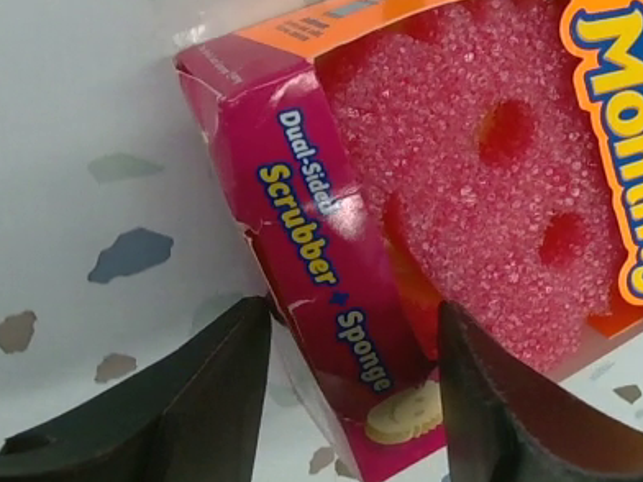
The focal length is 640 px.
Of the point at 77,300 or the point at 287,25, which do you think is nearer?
the point at 287,25

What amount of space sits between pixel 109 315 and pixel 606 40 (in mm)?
128

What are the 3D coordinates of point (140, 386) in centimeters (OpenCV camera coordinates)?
(-2.6, 2.1, 9.7)

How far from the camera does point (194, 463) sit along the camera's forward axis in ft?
0.304

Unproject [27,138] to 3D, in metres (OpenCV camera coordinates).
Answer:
(-0.060, -0.021, 0.136)

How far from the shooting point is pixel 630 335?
167 mm

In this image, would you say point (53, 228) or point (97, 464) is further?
point (53, 228)

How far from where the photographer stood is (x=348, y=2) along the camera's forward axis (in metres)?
0.132

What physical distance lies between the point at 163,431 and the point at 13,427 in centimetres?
9.9

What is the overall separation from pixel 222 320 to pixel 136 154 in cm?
4.3

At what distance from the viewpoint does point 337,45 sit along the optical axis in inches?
4.22

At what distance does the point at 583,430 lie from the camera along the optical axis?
0.244 feet

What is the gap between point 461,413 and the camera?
0.348ft

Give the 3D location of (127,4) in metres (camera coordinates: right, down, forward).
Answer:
(-0.039, -0.048, 0.131)

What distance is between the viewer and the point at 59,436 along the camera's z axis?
0.255 ft

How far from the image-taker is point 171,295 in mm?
162

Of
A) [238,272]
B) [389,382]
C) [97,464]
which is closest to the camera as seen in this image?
[97,464]

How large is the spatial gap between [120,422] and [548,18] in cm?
10.2

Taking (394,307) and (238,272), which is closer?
(394,307)

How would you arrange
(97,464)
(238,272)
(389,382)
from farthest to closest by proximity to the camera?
(238,272) → (389,382) → (97,464)

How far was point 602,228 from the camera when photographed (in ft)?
0.481

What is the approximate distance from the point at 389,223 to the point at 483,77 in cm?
3.4
